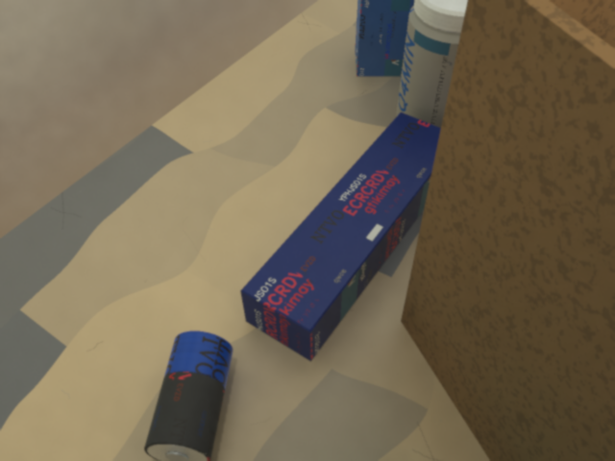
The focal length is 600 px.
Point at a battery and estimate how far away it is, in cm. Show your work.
Location: (190, 399)
Edge pixels: (161, 391), (221, 404)
Size in the image = √((221 − 161)² + (404 − 391)²) = 61 px
Real size ≈ 3.1 cm
Distance = focal length × real size ÷ size in the image = 600 × 3.1 ÷ 61 = 30.5 cm
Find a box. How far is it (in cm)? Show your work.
Location: (343, 240)
Edge pixels: (317, 205), (388, 257)
Size in the image = √((388 − 317)² + (257 − 205)²) = 88 px
Real size ≈ 5.7 cm
Distance = focal length × real size ÷ size in the image = 600 × 5.7 ÷ 88 = 38.9 cm
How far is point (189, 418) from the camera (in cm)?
29.0
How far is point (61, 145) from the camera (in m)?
0.53
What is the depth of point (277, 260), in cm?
34.7
